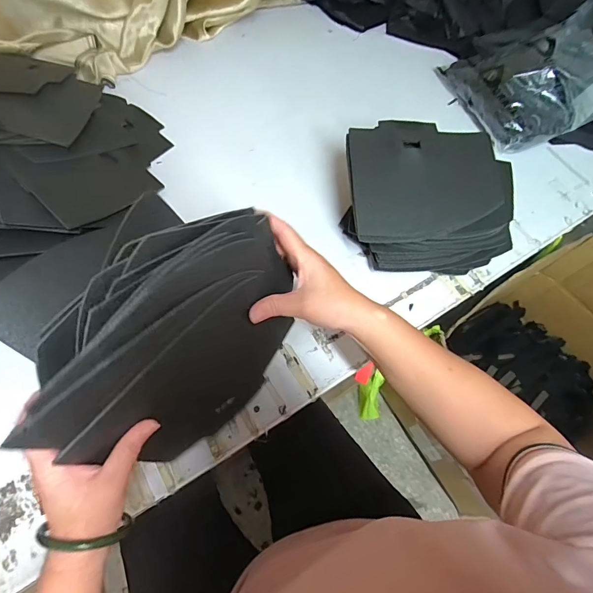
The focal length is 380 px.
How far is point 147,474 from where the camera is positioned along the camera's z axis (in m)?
0.470

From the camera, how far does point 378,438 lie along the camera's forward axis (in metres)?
1.172

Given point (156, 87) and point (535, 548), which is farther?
point (156, 87)

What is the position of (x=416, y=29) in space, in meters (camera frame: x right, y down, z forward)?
(0.281, -0.626, 0.872)

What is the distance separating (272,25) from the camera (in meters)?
0.849

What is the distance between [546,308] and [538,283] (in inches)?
4.26

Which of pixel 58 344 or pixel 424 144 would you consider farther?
pixel 424 144

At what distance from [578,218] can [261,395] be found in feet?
2.036

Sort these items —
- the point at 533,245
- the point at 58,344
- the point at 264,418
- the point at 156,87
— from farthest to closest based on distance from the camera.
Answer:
the point at 156,87 > the point at 533,245 > the point at 264,418 > the point at 58,344

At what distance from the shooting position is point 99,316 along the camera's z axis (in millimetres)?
278

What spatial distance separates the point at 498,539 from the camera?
261 millimetres

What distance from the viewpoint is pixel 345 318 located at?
37.5 cm

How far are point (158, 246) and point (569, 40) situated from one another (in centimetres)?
88.4

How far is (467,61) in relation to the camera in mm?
751

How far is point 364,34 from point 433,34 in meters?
0.159

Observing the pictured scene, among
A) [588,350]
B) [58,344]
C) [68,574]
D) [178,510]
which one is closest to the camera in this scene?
[58,344]

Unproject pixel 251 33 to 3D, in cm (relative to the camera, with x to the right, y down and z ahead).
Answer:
(-10.1, -58.9, 82.6)

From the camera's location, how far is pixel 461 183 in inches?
21.94

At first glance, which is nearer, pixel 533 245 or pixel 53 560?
pixel 53 560

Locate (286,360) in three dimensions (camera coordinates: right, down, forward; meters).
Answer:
(-0.014, 0.089, 0.540)

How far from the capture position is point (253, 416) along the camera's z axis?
0.506 metres

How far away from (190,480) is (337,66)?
32.10 inches

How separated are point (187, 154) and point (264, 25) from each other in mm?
422
